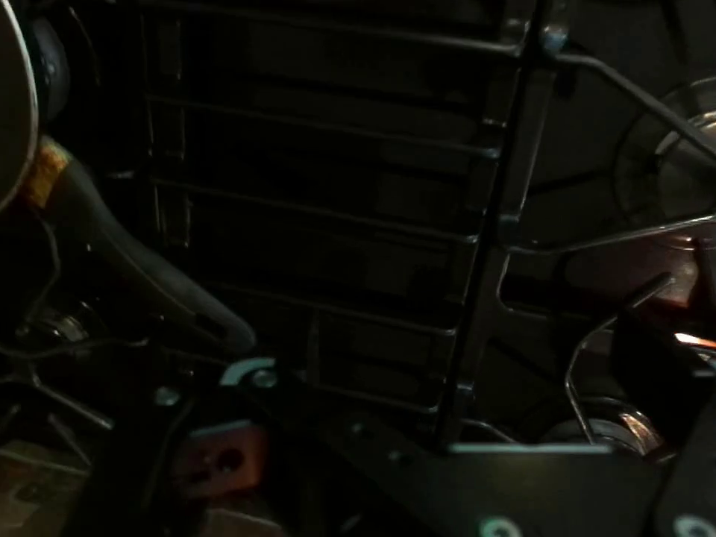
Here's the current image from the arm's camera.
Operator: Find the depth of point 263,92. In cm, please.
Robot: 34.9 cm
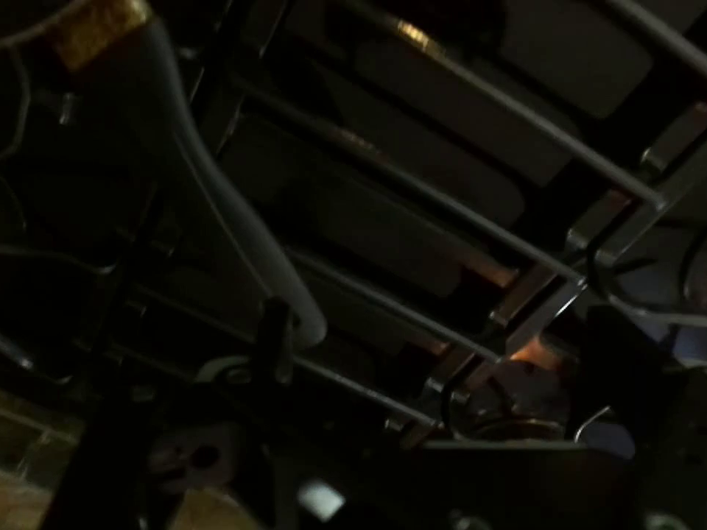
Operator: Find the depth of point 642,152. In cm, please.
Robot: 26.7 cm
